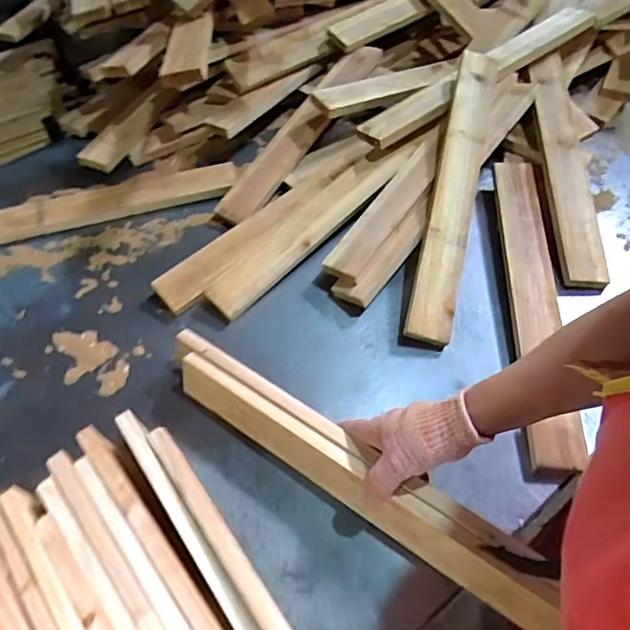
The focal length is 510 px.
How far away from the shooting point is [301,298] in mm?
768

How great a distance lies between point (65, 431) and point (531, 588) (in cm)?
55.7

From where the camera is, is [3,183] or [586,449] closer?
[586,449]

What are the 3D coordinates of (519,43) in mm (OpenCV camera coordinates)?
(368, -489, 919)

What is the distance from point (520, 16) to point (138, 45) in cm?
73.3

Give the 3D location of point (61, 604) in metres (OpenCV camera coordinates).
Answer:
(-0.239, 0.274, 0.482)

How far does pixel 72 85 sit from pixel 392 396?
1.238 m

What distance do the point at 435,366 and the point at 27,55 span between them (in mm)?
1521

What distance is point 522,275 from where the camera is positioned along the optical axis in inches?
29.77

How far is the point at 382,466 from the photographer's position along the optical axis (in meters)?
0.499

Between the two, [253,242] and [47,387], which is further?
[253,242]

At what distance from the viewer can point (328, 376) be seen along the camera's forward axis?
687 millimetres

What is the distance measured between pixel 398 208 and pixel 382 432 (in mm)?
398

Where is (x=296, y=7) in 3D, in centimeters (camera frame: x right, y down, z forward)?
(-3.9, -62.9, 104.6)

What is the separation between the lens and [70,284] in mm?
803

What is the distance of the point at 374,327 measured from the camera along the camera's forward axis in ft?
2.409

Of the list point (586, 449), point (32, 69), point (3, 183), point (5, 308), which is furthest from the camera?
point (32, 69)

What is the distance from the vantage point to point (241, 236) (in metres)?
0.797

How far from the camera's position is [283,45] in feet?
3.365

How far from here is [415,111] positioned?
0.850 meters

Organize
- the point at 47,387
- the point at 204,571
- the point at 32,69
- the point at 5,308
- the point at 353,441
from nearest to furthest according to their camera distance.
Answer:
the point at 204,571, the point at 353,441, the point at 47,387, the point at 5,308, the point at 32,69

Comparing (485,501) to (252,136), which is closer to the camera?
(485,501)

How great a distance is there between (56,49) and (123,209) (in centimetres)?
98.2
